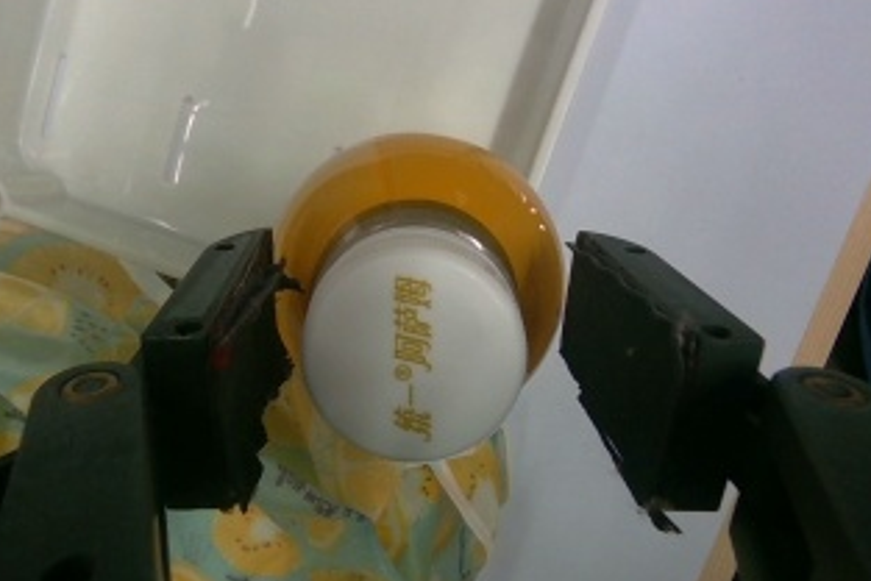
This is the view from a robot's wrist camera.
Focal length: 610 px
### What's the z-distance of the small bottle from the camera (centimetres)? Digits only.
8.4

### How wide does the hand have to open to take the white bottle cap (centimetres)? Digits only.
3.2

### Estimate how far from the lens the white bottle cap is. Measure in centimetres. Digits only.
8.7

